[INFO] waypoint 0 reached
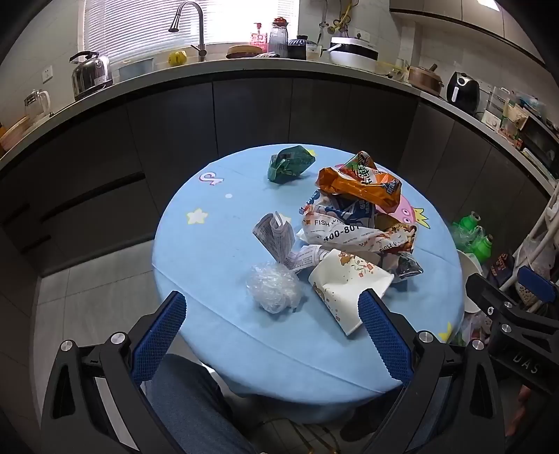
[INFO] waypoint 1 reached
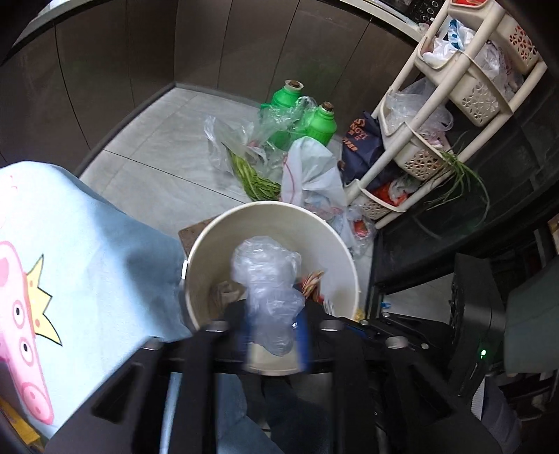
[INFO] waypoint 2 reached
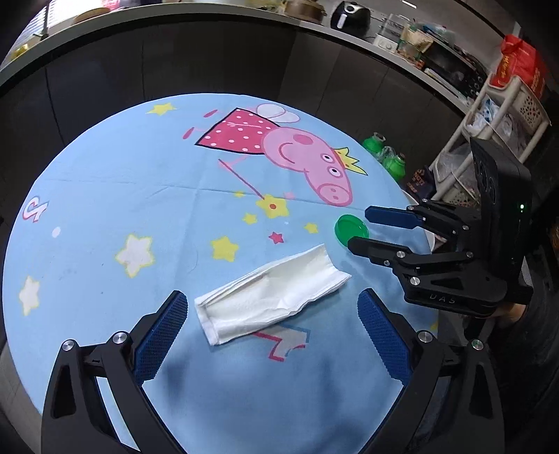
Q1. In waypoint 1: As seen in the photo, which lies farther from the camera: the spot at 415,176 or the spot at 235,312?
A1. The spot at 415,176

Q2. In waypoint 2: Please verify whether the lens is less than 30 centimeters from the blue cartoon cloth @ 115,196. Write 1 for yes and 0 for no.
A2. 1

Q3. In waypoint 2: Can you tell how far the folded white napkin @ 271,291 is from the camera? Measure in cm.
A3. 15.3 centimeters

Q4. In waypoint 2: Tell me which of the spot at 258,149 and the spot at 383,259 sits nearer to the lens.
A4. The spot at 383,259

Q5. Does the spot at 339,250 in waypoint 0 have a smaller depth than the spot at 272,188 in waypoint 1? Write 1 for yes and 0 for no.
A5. 1

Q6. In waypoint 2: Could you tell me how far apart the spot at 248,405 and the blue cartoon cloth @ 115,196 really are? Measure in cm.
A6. 22.0 centimeters

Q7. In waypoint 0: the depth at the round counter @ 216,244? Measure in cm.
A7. 29.8 centimeters

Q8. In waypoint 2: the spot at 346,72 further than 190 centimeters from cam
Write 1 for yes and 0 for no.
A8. 0

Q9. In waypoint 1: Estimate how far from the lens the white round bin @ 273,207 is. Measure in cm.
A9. 25.7 centimeters

